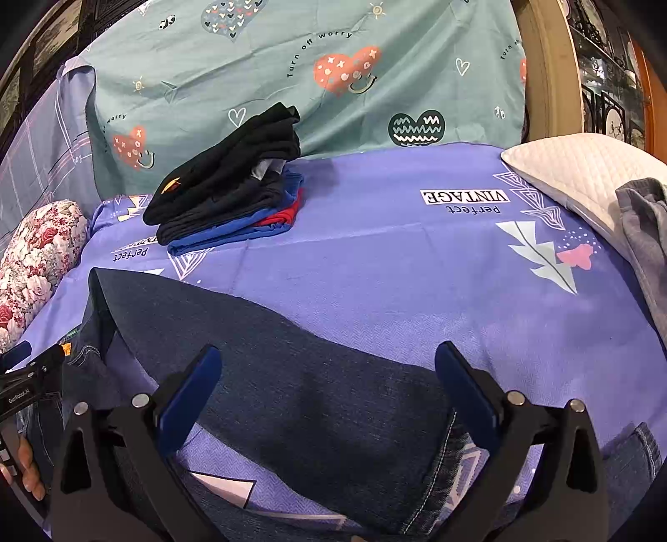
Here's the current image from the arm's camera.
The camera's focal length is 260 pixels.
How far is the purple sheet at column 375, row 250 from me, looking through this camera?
Close to 31.4 cm.

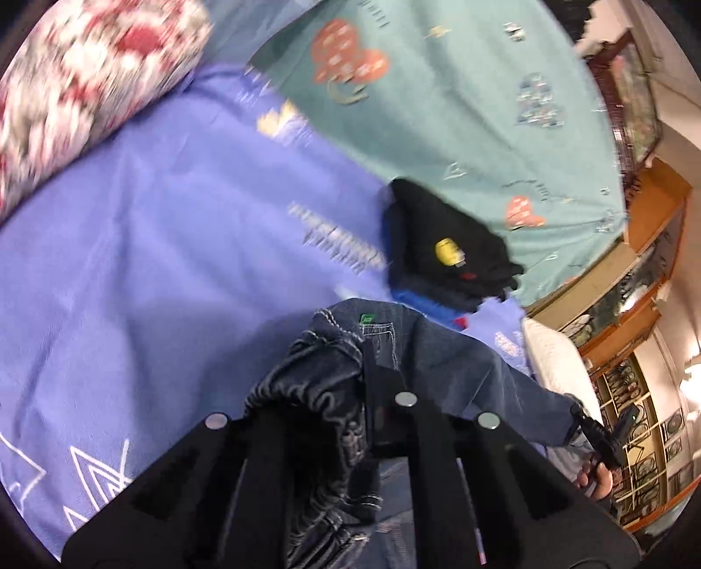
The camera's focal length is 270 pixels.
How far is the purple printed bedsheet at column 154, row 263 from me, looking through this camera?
Close to 20.0 cm.

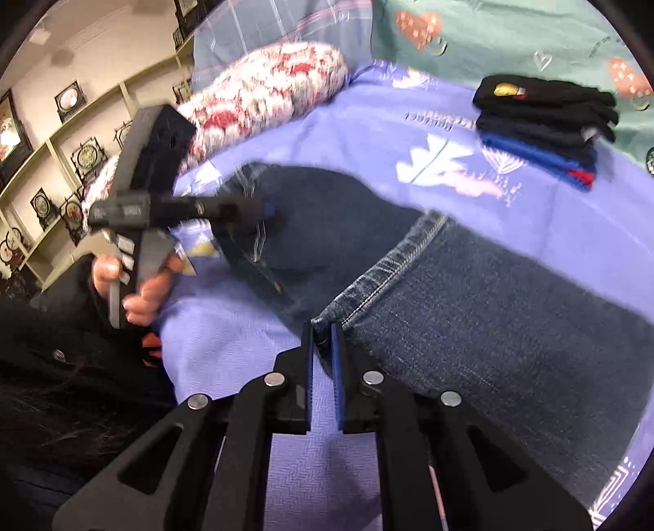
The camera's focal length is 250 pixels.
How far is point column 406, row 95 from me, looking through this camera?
Close to 49.8 cm.

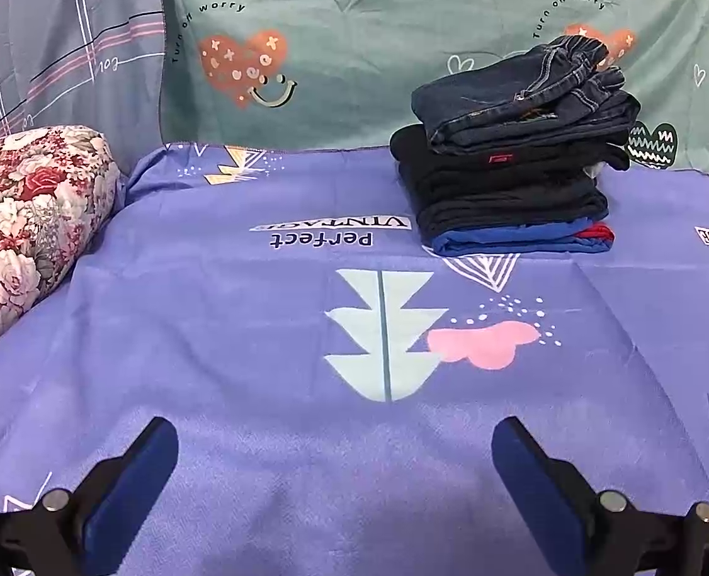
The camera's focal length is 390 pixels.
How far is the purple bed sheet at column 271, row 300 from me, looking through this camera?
Close to 33.6 cm.

